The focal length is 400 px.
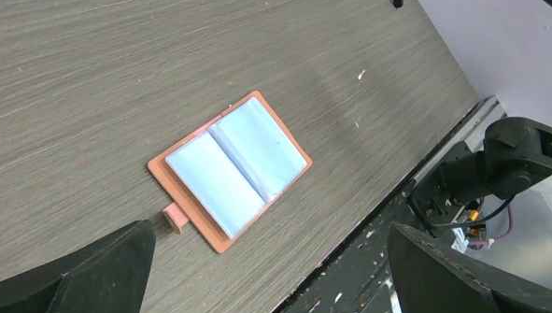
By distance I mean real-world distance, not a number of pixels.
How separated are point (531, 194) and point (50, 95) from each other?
0.786 meters

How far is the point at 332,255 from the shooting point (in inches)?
17.35

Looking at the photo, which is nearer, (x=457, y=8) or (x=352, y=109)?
(x=352, y=109)

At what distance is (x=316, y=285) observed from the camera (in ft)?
1.337

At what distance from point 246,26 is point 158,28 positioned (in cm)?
11.3

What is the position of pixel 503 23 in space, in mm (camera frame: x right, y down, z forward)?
(409, -237, 731)

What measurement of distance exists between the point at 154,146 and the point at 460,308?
0.320 meters

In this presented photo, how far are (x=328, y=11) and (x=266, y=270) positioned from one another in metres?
0.391

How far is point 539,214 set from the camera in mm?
729

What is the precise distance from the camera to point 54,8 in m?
0.365

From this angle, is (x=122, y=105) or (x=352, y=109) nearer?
(x=122, y=105)

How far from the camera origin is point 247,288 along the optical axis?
1.203 feet

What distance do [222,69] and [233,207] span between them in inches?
6.21

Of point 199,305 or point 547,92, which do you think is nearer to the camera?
point 199,305

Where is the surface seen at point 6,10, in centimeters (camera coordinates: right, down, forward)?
(-22.5, -12.1, 34.0)

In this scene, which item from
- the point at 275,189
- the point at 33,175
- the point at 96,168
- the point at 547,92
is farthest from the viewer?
the point at 547,92

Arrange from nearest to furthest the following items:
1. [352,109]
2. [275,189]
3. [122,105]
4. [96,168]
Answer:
[96,168]
[122,105]
[275,189]
[352,109]

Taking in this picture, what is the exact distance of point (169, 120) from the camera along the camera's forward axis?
0.386 m

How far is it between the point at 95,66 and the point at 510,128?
0.468 meters

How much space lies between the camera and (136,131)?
1.194 ft

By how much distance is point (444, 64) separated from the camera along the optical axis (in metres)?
0.735

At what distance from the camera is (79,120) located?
0.339 metres

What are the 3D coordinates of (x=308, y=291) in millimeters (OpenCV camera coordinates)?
(33, 137, 400)
